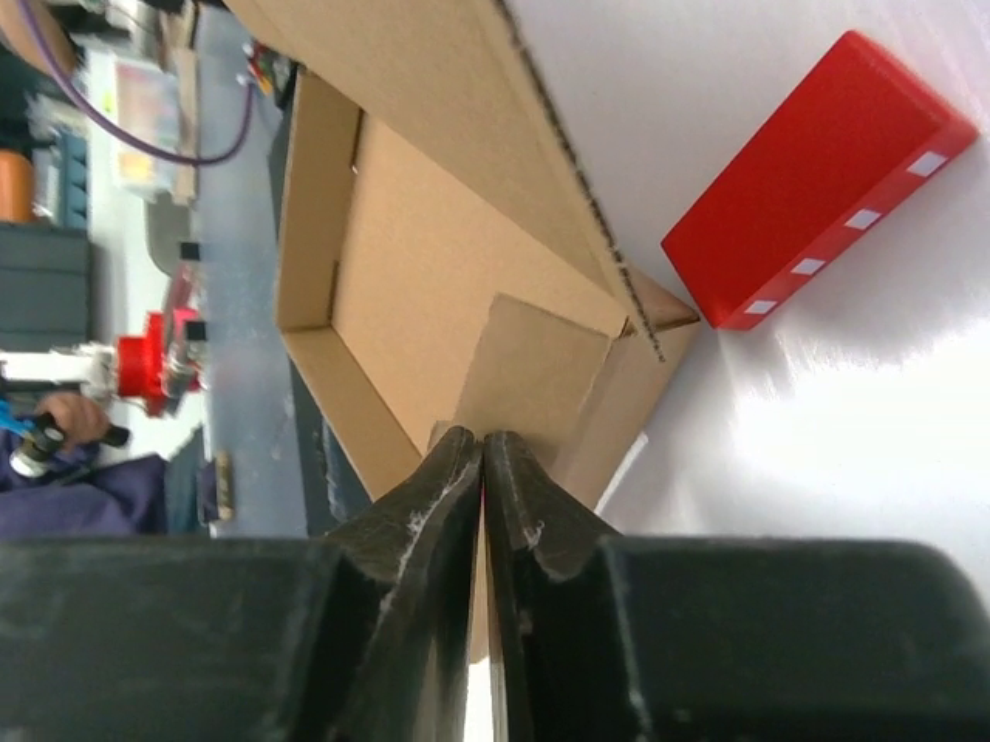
Suppose the red block at (x=812, y=180) doesn't move. Would the paper box at (x=401, y=218) have to travel farther from the camera or closer to the camera to reach it?
Answer: closer
On the image's horizontal axis, does the paper box at (x=401, y=218) fall left or right of the red block at (x=812, y=180)?
Answer: left
Is the red block at (x=812, y=180) narrow enough to go between the gripper's fingers at their full opening of 2.1 inches? Reply YES or NO.
Answer: YES
